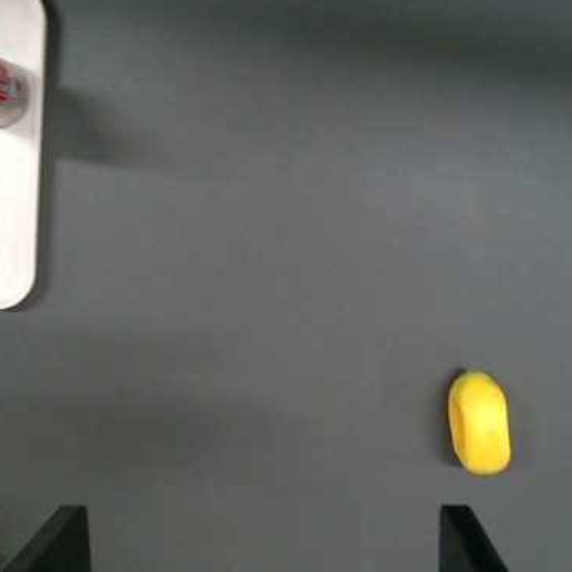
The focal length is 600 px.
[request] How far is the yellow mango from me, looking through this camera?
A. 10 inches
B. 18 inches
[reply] B. 18 inches
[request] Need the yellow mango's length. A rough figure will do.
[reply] 3 inches
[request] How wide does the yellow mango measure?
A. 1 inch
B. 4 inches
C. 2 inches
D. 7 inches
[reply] C. 2 inches
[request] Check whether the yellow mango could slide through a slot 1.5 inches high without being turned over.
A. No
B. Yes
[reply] A. No
